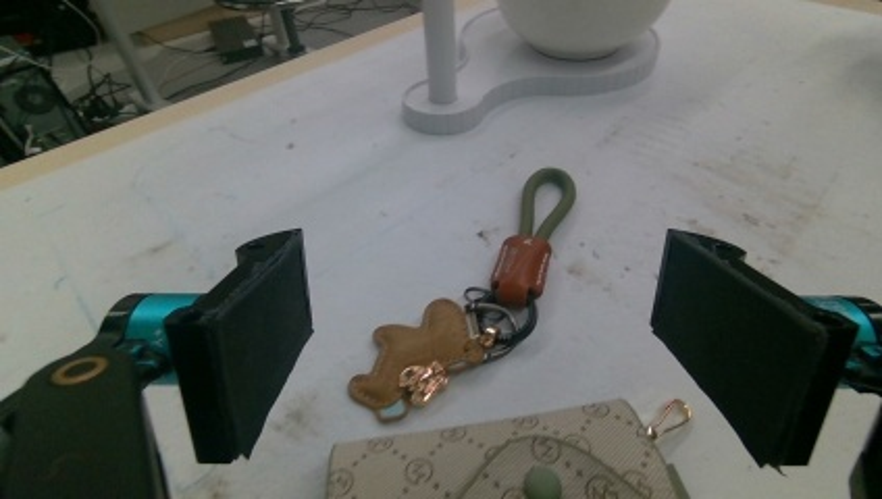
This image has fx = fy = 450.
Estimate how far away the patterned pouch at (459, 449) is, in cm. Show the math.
Real span ≈ 10.3 cm
Edges: (331, 449), (658, 449)
Apparent span = 658 - 331 = 327 px
Depth = focal length × real span / apparent span = 450 × 10.3 / 327 = 14.2 cm
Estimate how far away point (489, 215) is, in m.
0.252
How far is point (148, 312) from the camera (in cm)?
7.6
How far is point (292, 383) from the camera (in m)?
0.185
